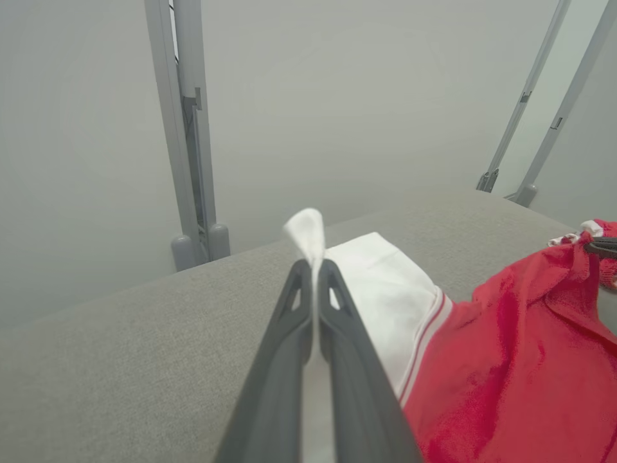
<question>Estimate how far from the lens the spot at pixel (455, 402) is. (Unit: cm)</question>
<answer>The camera is separated from the spot at pixel (455, 402) by 23cm.</answer>
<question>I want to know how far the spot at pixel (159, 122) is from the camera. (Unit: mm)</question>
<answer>Along the camera's viewing axis, the spot at pixel (159, 122) is 502mm out.</answer>
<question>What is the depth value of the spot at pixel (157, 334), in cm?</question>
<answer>The camera sees the spot at pixel (157, 334) at a depth of 28cm.</answer>
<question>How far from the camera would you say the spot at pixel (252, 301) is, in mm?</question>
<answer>The camera is separated from the spot at pixel (252, 301) by 325mm.</answer>
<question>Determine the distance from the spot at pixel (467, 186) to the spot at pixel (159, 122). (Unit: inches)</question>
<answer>A straight line from the spot at pixel (467, 186) to the spot at pixel (159, 122) would be 40in long.</answer>
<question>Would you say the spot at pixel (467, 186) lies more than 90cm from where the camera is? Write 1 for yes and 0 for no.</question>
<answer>1</answer>
